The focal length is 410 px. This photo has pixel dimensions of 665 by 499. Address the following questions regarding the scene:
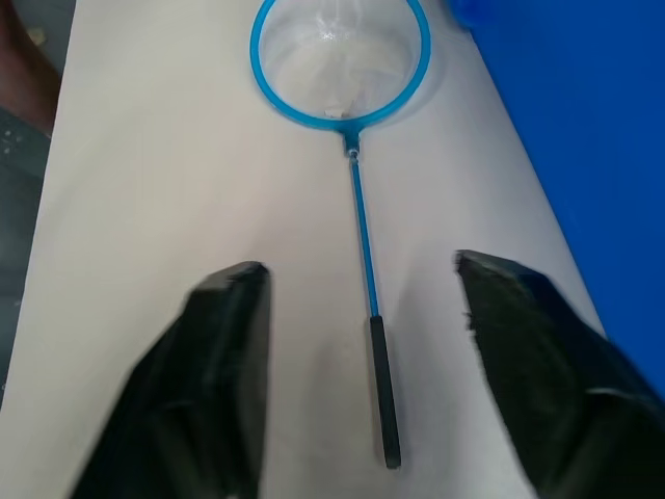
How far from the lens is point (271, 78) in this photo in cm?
18.6

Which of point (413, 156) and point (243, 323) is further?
point (413, 156)

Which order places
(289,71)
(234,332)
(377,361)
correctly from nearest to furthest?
(234,332)
(377,361)
(289,71)

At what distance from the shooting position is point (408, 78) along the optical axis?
0.180 m

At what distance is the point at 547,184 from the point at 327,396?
0.379ft

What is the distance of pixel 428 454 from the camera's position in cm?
12.2

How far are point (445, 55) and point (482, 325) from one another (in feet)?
0.498

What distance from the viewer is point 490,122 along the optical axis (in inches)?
6.98

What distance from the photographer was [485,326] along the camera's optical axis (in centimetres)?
8.5

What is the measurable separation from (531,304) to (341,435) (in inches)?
3.22

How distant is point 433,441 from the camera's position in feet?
0.406

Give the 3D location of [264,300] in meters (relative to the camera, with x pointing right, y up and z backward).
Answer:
(-0.015, -0.012, -0.091)

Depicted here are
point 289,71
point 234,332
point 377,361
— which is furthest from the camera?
point 289,71

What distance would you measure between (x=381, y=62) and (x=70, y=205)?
14.9 centimetres

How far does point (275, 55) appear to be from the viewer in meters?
0.188

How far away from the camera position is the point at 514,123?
0.563ft

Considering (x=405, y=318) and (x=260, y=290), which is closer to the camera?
(x=260, y=290)

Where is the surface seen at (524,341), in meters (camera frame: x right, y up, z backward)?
(0.033, -0.016, -0.069)

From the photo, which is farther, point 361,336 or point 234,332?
point 361,336

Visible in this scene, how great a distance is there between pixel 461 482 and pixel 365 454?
29mm

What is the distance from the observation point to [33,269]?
0.158 meters

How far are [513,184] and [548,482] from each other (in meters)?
0.123

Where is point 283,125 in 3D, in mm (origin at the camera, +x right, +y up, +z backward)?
(-22, 54, -180)
